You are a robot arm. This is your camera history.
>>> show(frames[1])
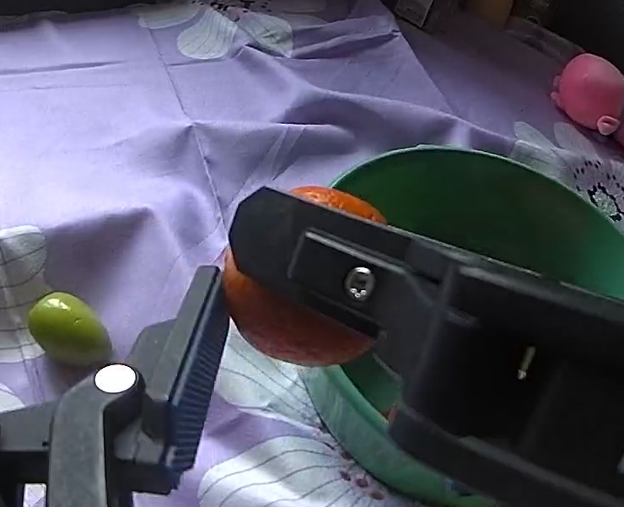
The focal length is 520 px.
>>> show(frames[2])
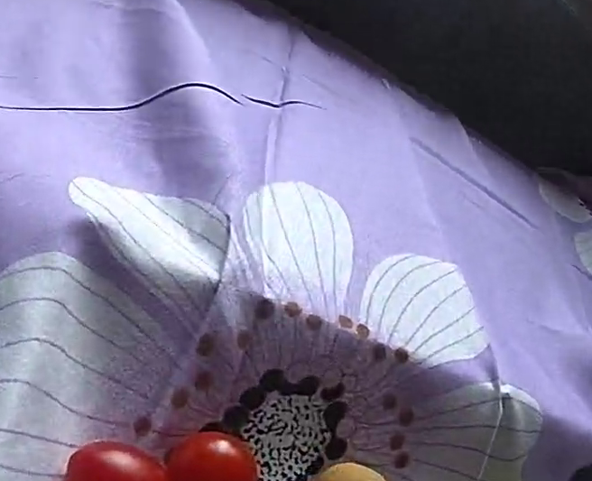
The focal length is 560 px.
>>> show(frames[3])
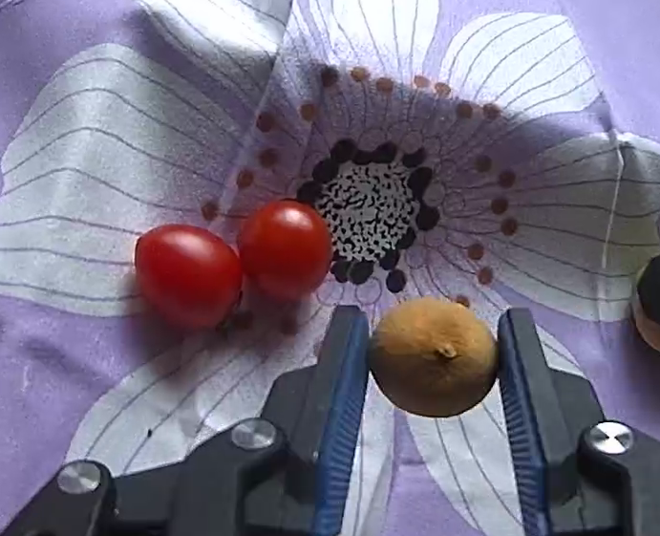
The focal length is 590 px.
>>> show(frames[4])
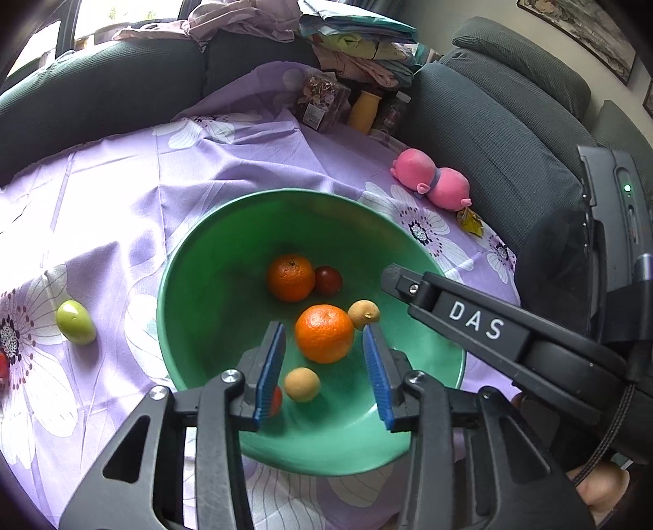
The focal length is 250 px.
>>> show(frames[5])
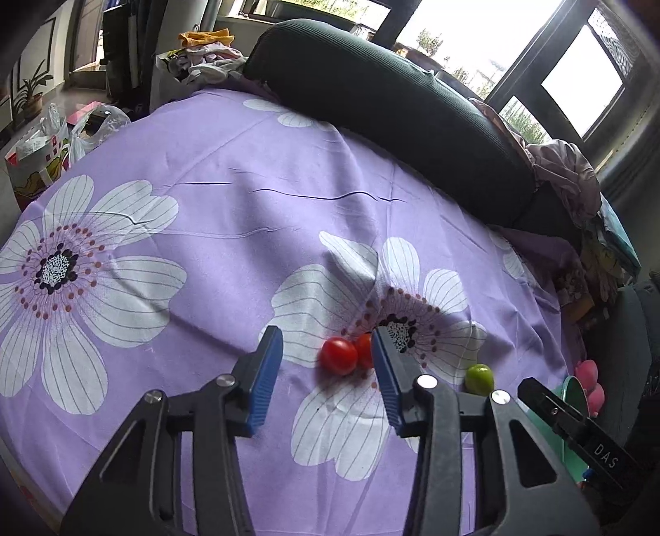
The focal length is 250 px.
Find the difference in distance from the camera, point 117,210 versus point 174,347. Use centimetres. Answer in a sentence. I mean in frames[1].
The front-to-back separation from point 174,347 back to point 117,210 is 19 cm.
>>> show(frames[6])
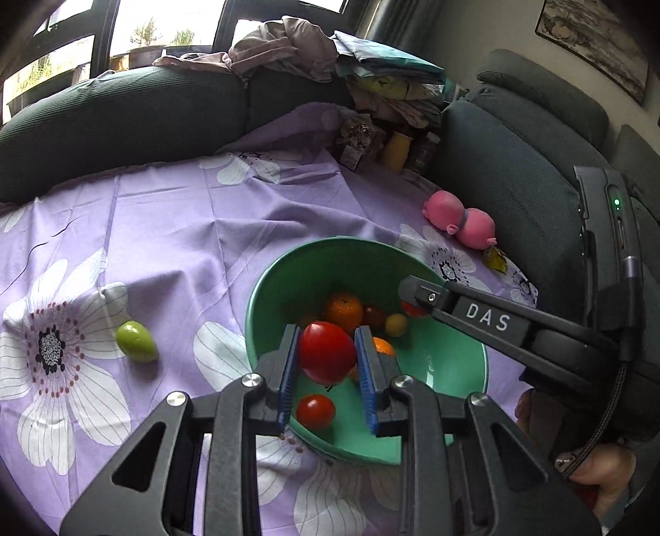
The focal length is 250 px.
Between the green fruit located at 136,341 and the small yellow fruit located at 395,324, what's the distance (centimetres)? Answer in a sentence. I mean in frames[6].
The actual distance between the green fruit located at 136,341 and the small yellow fruit located at 395,324 is close to 25 cm.
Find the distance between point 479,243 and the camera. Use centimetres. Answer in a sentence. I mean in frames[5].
Seen from the camera, point 479,243 lies at a depth of 41 cm.
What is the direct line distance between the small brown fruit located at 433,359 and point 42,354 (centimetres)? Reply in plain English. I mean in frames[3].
Straight-line distance, the small brown fruit located at 433,359 to point 42,354: 9 cm.
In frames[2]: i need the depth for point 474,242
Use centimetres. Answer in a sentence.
The distance between the lens and point 474,242 is 34 cm.
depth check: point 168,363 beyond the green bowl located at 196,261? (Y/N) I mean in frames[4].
N
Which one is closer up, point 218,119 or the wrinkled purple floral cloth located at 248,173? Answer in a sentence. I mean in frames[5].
In the depth comparison of point 218,119 and the wrinkled purple floral cloth located at 248,173, the closer one is the wrinkled purple floral cloth located at 248,173.
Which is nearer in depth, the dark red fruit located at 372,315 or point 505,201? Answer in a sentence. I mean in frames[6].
Of the dark red fruit located at 372,315 and point 505,201, the lower depth value goes to the dark red fruit located at 372,315.
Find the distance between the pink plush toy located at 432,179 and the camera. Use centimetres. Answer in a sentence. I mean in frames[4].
The camera sees the pink plush toy located at 432,179 at a depth of 45 cm.
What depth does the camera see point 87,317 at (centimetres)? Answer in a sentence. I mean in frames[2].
In camera coordinates, point 87,317 has a depth of 16 cm.
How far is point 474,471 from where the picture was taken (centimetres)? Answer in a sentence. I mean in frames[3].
In camera coordinates, point 474,471 has a depth of 17 cm.
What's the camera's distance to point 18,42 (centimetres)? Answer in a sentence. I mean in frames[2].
The scene depth at point 18,42 is 26 cm.
